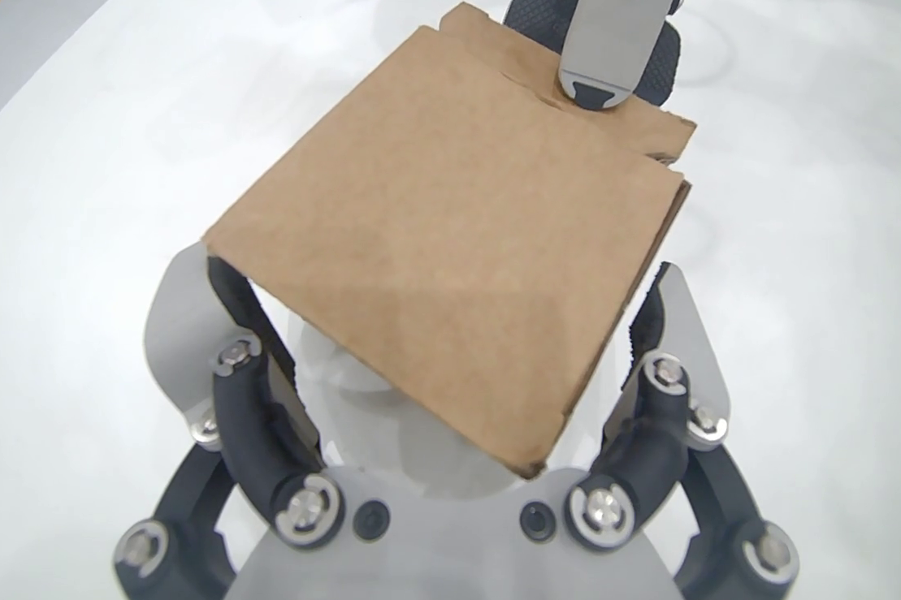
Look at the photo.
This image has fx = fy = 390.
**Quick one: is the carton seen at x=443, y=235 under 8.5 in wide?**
Yep

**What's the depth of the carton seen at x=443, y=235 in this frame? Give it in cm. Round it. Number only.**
9

